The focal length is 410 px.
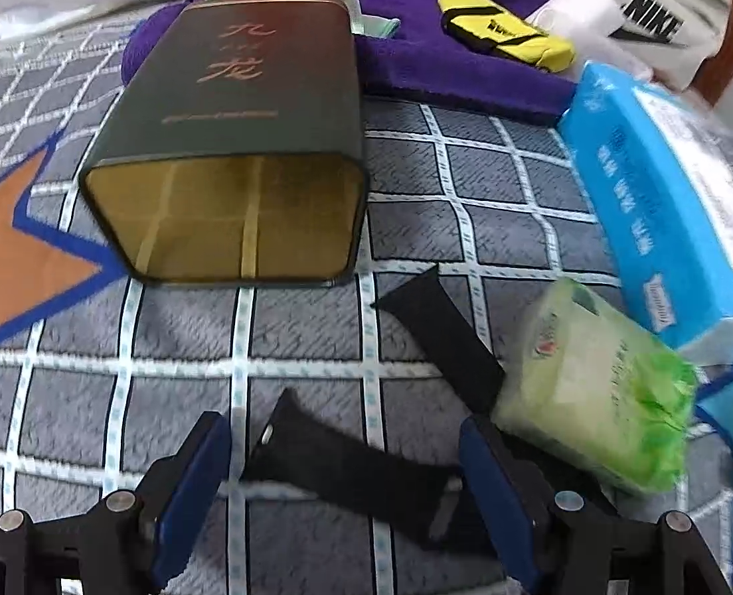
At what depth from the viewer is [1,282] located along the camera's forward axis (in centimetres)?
12.2

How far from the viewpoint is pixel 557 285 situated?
13.1 centimetres

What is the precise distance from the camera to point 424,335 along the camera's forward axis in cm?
14.1

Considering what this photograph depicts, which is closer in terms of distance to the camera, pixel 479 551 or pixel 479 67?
pixel 479 551

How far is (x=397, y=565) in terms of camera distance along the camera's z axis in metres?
0.102

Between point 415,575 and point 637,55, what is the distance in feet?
1.722

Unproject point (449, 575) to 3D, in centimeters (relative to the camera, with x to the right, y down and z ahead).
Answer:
(2.7, 8.5, 10.2)

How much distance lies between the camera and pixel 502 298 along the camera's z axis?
154mm

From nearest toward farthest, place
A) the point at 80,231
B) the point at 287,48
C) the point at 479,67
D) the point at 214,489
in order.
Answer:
the point at 214,489 → the point at 287,48 → the point at 80,231 → the point at 479,67

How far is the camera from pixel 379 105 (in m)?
0.202

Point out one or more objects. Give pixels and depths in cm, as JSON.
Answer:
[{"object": "blue wipes pack", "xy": [678, 205], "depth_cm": 12.7}, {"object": "black strap", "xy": [345, 467], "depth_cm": 11.5}, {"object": "purple towel", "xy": [453, 66], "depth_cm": 18.7}, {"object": "pale green tissue pack", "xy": [598, 385], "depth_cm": 11.4}, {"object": "dark green tin", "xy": [234, 146], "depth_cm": 8.9}, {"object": "yellow pouch", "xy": [505, 30], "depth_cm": 25.0}]

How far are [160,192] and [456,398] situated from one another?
11.1 centimetres

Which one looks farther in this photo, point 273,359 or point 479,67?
point 479,67

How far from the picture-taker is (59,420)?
103 mm

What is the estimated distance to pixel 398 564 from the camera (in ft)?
0.336

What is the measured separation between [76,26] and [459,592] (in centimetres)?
45.6

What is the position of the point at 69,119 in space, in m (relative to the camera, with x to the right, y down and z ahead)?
(-0.170, -0.107, 0.174)

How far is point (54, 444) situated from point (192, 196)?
94mm
